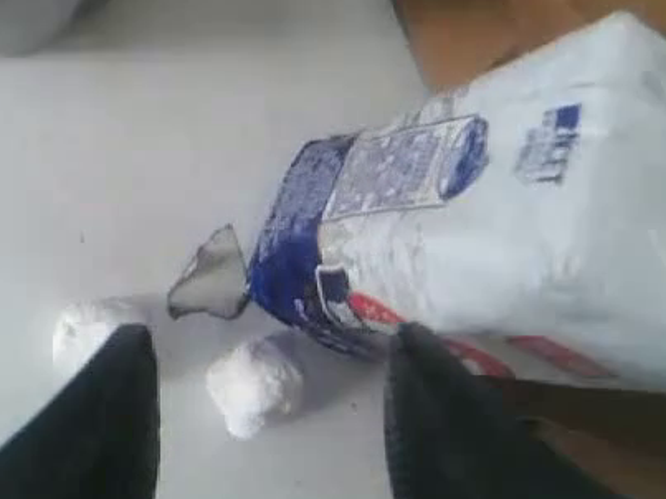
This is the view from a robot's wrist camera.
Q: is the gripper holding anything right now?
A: No, the jaws look open, with a white lump sitting between them but not clearly gripped.
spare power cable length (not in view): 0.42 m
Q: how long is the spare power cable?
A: The spare power cable is 0.42 m long.
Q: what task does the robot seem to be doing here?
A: probably picking up a white lump
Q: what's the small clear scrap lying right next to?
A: the blue end of the package
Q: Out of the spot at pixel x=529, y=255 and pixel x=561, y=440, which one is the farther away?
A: Pixel x=561, y=440.
